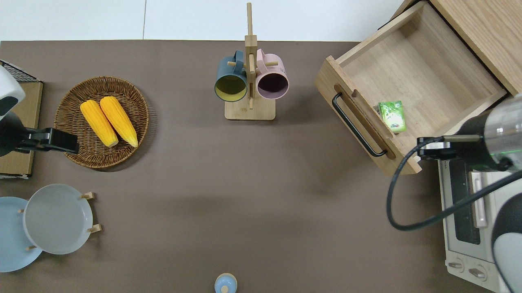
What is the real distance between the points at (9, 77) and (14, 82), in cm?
0.9
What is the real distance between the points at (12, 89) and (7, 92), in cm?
0.6
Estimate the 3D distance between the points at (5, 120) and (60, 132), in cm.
7.0
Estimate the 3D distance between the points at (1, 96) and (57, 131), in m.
0.11
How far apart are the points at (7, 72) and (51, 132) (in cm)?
10.2
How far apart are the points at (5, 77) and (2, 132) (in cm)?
8.0
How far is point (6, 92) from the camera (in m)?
0.35
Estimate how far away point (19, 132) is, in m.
0.41
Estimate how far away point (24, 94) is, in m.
0.36
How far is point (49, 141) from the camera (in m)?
0.43
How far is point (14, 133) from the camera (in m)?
0.40
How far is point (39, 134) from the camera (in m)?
0.43
